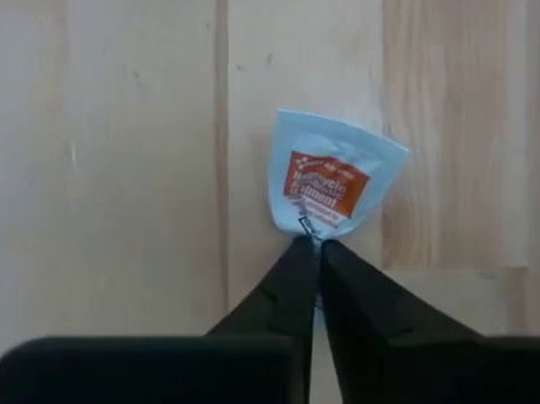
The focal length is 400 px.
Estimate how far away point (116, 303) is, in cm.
10.2
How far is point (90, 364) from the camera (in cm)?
3.5
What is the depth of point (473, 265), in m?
0.11
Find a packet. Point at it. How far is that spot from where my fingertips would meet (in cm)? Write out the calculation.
Where the fingertips would meet: pixel (319, 254), depth ≈ 10.9 cm
Packet: pixel (337, 164), depth ≈ 10.0 cm
Ahead = object depth - fingertip depth = 10.0 - 10.9 = -0.9 cm
Right of the fingertips ≈ 0.4 cm
Down from the fingertips ≈ -2.4 cm
Straight-line distance = √(ahead² + right² + down²) = √((-0.9)² + 0.4² + (-2.4)²) = 2.6 cm
